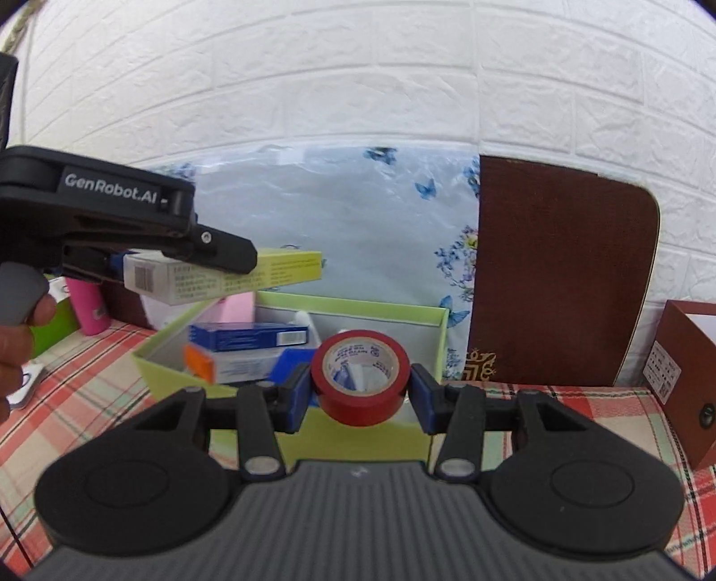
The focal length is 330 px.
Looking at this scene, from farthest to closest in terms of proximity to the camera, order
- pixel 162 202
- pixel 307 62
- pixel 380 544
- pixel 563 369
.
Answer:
pixel 563 369, pixel 307 62, pixel 162 202, pixel 380 544

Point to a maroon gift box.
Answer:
(685, 380)

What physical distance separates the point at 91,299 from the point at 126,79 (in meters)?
0.373

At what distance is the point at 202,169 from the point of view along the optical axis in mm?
341

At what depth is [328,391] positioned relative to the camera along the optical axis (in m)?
0.120

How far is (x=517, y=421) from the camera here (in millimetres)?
79

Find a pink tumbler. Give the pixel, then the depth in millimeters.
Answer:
[90,309], 445 millimeters

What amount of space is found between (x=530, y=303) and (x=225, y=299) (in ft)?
1.136

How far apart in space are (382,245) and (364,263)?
0.087ft

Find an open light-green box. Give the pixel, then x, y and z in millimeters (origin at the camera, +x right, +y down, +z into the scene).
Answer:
(389, 313), at (31, 24, 338)

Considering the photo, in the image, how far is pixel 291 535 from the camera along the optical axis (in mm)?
39

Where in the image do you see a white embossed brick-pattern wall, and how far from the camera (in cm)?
[358,81], 28.6 cm

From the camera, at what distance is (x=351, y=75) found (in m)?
0.285

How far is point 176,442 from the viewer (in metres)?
0.057

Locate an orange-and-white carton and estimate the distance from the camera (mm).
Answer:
(224,364), 233 mm

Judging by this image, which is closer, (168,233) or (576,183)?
(168,233)

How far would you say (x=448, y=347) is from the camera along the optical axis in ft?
1.136

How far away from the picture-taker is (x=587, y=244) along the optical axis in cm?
26.9

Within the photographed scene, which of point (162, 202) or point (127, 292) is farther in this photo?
point (127, 292)

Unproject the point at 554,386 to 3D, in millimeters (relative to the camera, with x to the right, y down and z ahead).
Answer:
(226, 112, 325)

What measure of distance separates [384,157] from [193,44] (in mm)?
305

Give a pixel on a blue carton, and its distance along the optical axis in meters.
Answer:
(246,336), 0.267 meters

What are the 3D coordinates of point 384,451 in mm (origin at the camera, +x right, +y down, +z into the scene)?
(17, 110, 208)
